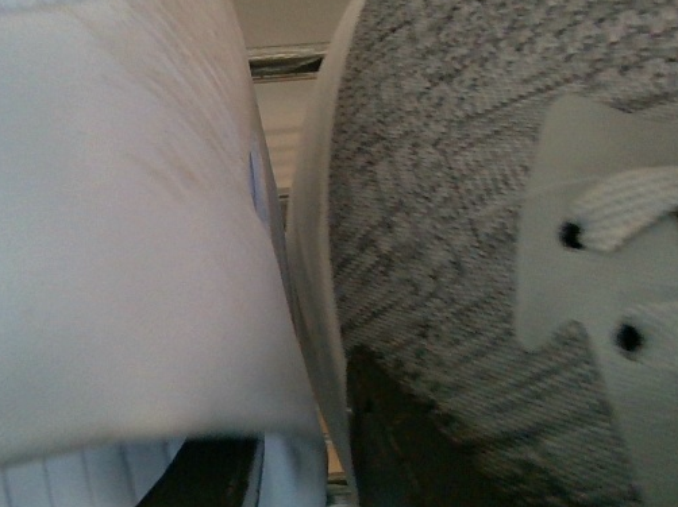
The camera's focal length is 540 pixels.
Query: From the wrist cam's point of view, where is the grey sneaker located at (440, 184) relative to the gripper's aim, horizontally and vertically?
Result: 2.3 centimetres to the right, then 3.2 centimetres up.
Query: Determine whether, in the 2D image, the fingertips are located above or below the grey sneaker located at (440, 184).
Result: Below.
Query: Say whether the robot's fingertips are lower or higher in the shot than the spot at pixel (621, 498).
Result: Higher.
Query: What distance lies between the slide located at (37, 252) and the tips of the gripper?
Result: 5.4 centimetres.
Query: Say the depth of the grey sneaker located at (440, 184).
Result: 9.3 centimetres.
